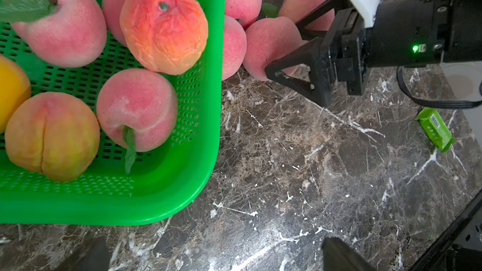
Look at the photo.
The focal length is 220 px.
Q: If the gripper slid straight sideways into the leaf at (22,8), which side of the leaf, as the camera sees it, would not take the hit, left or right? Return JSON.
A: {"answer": "left"}
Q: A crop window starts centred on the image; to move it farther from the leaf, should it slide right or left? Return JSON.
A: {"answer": "right"}
